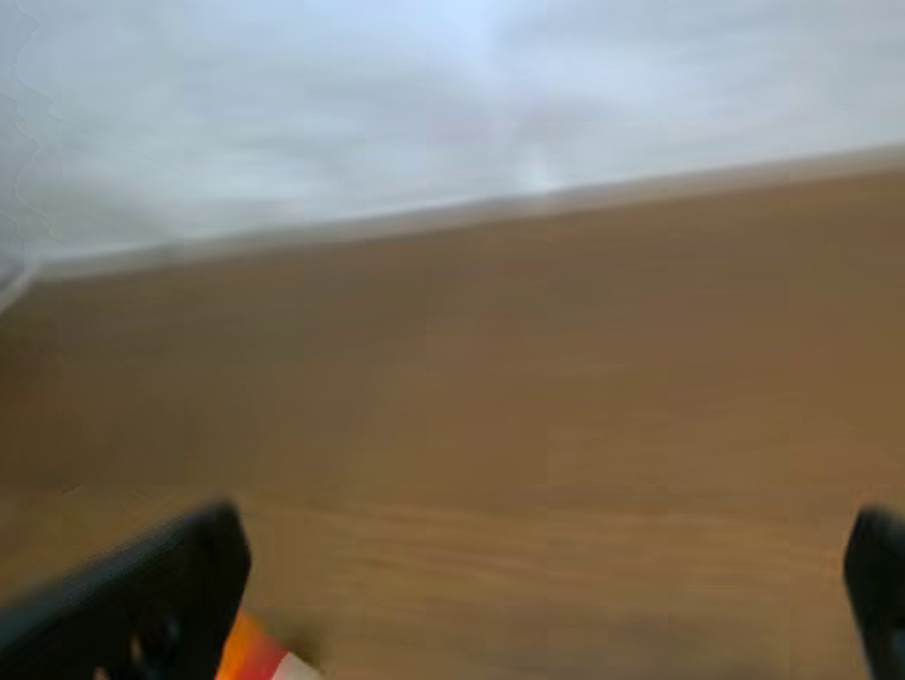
Prompt: Give the lateral move that would center the gripper on the orange cube at pixel 254,650.
Response: Around 14.1cm to the left.

Prompt: tcp to the orange cube at pixel 254,650 along the approach axis, how far
Response: 11.5cm or so.

Prompt: How much up or down, in tool terms, separates the jaws' aim from the orange cube at pixel 254,650?
Response: A correction of 19.4cm down.

